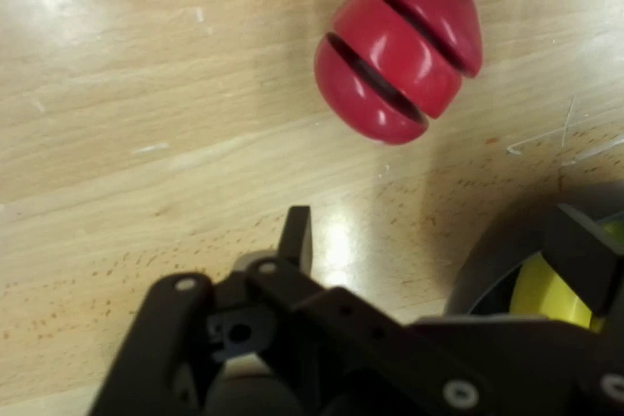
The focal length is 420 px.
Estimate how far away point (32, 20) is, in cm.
16.9
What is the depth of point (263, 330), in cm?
10.8
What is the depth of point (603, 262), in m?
0.122
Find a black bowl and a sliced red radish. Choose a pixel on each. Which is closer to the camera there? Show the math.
Black bowl: pixel (490, 253), depth ≈ 19.6 cm
Sliced red radish: pixel (398, 64), depth ≈ 13.5 cm
Depths: 13.5 < 19.6
Closer to the camera: sliced red radish
